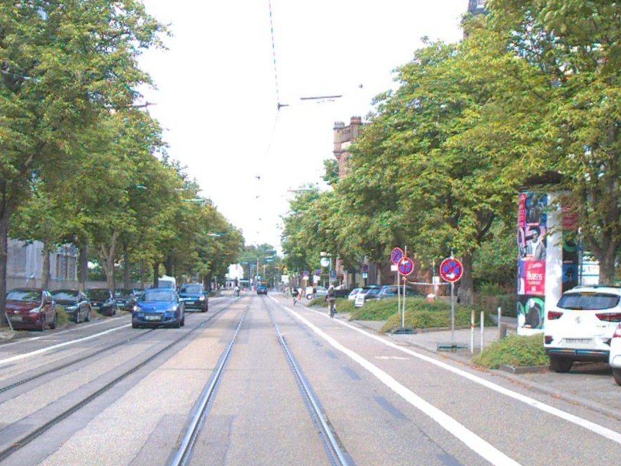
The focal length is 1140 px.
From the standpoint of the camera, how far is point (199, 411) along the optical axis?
14094 mm

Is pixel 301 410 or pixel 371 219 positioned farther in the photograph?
pixel 371 219

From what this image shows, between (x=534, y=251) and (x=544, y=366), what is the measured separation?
732 cm

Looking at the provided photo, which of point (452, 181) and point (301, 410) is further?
point (452, 181)

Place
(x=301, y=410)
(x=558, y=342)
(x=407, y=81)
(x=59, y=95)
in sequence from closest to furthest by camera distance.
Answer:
(x=301, y=410)
(x=558, y=342)
(x=59, y=95)
(x=407, y=81)

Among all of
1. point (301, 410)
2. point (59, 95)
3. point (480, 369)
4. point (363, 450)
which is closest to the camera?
point (363, 450)

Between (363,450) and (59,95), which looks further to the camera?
(59,95)

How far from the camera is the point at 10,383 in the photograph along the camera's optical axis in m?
17.8

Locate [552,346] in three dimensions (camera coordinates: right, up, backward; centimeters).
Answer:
(464, -207, -2205)

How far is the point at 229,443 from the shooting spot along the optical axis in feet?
36.5

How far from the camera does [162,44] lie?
36.4m

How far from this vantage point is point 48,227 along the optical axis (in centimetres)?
4570

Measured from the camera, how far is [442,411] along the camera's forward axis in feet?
47.8

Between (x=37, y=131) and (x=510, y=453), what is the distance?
2653 cm

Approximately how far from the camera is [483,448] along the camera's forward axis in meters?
11.3

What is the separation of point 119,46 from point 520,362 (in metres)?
17.6

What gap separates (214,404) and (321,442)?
12.7ft

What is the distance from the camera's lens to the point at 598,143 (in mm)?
25702

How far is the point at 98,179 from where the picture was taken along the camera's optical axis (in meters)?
47.6

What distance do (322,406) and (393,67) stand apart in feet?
111

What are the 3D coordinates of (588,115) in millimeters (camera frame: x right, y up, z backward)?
(5709, 2298, -23865)

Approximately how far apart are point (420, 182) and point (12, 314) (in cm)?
1543

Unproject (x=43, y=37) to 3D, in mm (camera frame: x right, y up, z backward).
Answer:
(-9006, 6262, -38595)
